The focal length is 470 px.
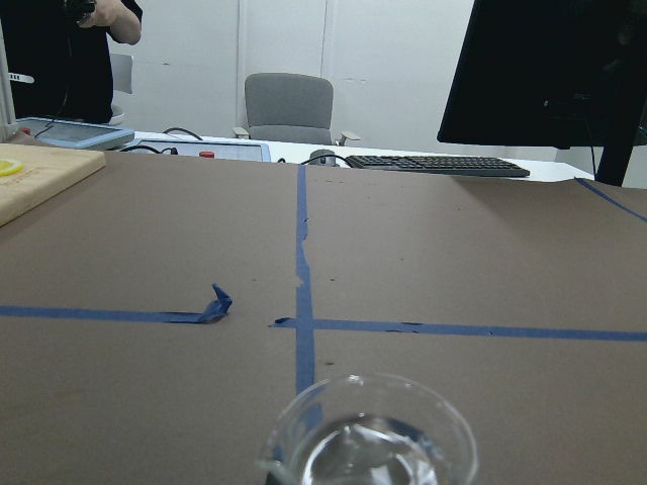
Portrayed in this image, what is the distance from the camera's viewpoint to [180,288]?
0.305 meters

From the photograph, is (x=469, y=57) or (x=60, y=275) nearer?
(x=60, y=275)

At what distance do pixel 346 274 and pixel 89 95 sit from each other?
1487 mm

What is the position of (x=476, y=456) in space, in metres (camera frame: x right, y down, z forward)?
(0.064, 0.091, 0.196)

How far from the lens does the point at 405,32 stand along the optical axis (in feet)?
7.718

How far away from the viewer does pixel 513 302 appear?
327 millimetres

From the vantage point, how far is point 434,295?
0.326 metres

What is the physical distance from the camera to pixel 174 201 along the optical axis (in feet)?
1.506

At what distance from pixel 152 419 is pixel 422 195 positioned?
1.410 feet

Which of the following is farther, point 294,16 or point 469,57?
point 294,16

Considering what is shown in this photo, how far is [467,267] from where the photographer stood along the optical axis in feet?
1.237

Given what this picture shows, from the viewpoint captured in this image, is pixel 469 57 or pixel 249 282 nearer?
pixel 249 282

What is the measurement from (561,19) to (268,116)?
1729mm

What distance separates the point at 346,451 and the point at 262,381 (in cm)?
5.7

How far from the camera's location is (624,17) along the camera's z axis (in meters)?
0.712

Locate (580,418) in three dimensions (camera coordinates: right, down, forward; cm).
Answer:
(12.3, 8.5, 22.3)

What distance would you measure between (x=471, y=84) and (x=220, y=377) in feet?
1.944

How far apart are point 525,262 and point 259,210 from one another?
24.7 cm

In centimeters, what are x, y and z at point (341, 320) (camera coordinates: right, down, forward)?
(1.0, 4.9, 28.6)

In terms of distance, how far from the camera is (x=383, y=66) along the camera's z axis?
240.7 centimetres

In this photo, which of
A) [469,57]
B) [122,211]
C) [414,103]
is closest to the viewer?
[122,211]

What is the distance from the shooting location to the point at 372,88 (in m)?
2.444

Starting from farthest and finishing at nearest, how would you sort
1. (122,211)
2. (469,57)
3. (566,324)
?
(469,57) > (122,211) > (566,324)
